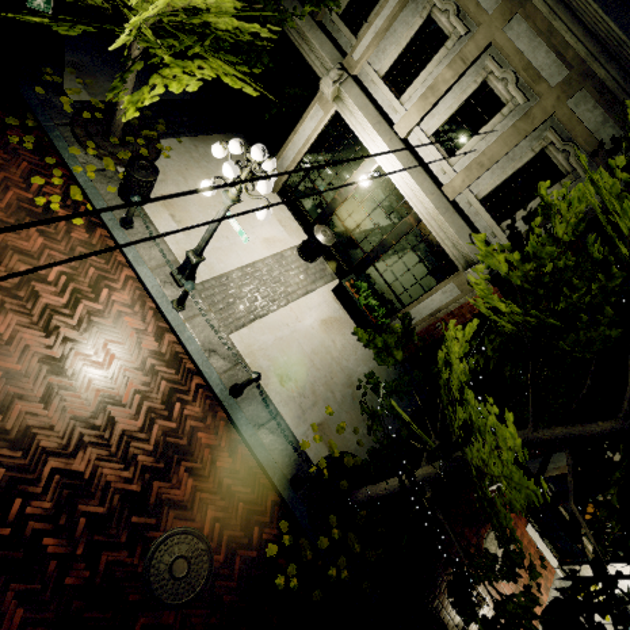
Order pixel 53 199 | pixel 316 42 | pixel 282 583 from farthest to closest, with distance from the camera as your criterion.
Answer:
pixel 316 42 > pixel 53 199 > pixel 282 583

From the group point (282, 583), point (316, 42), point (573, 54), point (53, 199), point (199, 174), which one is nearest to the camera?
point (573, 54)

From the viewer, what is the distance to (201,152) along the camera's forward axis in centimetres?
1073

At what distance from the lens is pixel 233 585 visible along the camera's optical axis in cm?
700

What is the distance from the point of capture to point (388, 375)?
10620 millimetres

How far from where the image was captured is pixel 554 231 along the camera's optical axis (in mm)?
4877

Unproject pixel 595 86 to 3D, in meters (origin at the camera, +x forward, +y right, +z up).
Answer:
(6.31, 4.26, 3.48)

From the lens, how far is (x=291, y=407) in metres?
8.80

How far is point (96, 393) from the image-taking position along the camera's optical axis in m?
7.16

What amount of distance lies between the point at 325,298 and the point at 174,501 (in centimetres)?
553

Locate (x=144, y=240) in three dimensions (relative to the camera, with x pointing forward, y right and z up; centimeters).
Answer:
(293, -115, 51)

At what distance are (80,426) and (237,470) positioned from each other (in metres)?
2.65

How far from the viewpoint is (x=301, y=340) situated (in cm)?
969

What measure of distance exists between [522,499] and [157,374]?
6.00 m

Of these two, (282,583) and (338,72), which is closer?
(282,583)

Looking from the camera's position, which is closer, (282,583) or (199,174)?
(282,583)

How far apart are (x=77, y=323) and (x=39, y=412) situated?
5.14ft

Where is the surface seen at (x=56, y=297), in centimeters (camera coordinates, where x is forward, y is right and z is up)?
(749, -442, 31)

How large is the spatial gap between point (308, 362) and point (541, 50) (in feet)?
23.2

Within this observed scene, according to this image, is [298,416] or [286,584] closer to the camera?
[286,584]

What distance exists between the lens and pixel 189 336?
27.2ft

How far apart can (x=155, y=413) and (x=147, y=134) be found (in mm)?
6507

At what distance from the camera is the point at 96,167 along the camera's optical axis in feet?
29.2
